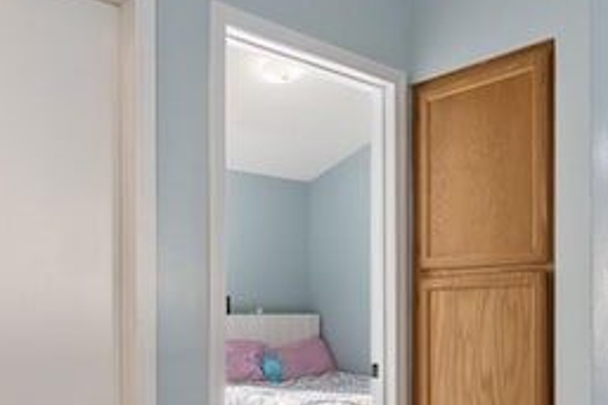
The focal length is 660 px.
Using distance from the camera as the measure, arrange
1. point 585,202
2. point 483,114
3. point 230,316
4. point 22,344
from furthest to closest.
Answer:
point 230,316 → point 483,114 → point 585,202 → point 22,344

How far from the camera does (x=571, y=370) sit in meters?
1.99

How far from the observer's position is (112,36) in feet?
6.69

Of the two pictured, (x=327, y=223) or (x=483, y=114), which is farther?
(x=327, y=223)

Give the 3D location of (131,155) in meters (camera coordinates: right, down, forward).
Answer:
(-0.49, -0.12, 1.96)

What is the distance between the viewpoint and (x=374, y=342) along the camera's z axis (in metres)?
2.59

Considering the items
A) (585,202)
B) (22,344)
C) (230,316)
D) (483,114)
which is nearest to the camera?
(22,344)

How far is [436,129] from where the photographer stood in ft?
8.60

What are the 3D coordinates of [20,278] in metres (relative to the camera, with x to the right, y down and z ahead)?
(-0.75, 0.21, 1.76)

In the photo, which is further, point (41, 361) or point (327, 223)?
point (327, 223)

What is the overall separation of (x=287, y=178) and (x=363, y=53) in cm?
408

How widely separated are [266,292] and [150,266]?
14.4 ft

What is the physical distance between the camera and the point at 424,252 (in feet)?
8.46

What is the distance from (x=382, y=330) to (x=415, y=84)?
100 cm

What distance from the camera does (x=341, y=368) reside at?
602 centimetres

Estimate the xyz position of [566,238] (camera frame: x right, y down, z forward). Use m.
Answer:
(0.85, 0.12, 2.08)

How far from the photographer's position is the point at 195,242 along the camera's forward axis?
6.63ft

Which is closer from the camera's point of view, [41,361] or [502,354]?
[41,361]

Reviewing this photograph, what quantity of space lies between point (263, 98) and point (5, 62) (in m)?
3.52

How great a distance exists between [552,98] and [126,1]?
53.5 inches

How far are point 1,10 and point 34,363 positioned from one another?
92 cm

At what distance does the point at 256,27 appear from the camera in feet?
7.48

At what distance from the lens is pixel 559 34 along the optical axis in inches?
87.5
